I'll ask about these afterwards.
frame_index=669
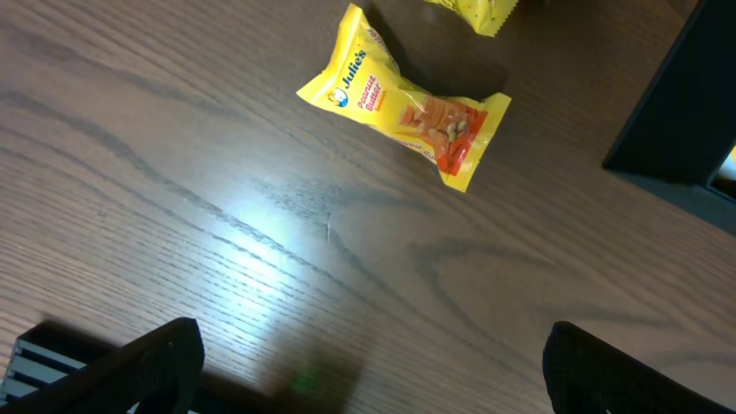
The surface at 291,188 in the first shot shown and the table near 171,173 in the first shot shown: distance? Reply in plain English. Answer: Roughly 83 millimeters in a straight line.
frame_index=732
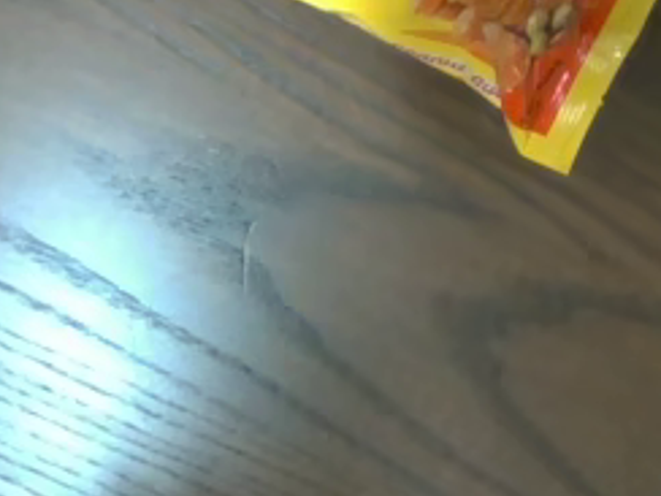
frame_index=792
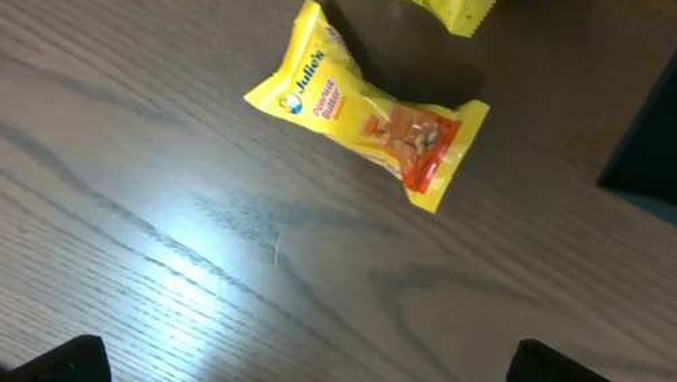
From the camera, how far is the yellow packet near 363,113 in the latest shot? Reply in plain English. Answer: I'd say 223 millimeters.
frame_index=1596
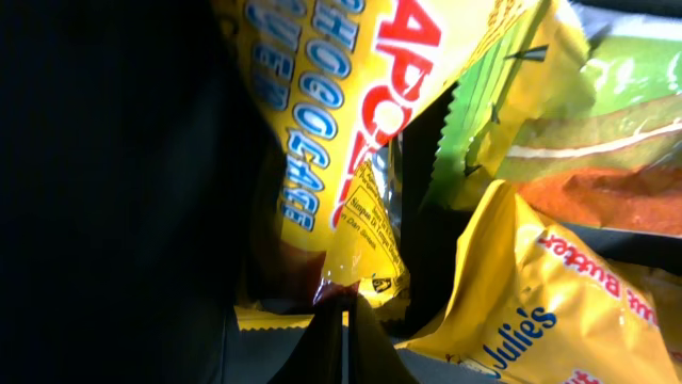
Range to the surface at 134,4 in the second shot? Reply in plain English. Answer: Approximately 250 millimeters.
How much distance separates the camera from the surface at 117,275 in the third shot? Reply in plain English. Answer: Its depth is about 263 millimeters.
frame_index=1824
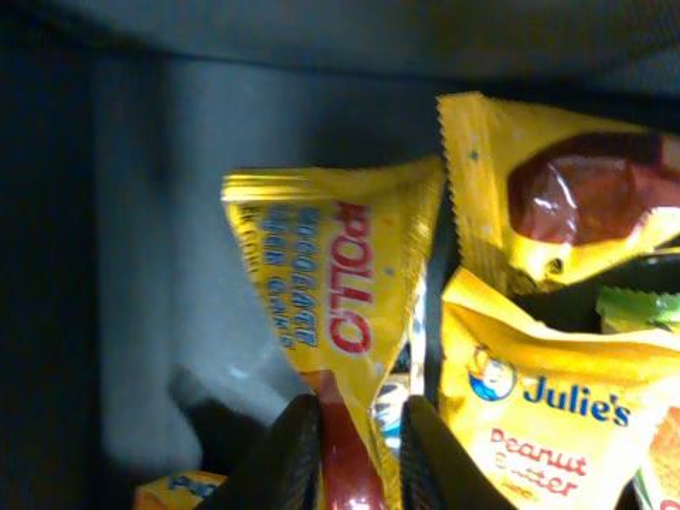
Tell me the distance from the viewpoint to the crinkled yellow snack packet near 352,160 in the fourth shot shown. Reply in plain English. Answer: That's 69 millimeters.
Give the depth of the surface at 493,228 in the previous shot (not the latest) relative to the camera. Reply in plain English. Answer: Looks like 76 millimeters.
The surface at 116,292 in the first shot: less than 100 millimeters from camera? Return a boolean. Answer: False
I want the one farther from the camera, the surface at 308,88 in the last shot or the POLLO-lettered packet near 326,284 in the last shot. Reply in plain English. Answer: The surface at 308,88 in the last shot, I'd say.
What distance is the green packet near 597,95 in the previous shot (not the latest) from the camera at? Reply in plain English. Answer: The green packet near 597,95 in the previous shot (not the latest) sits about 86 millimeters away.
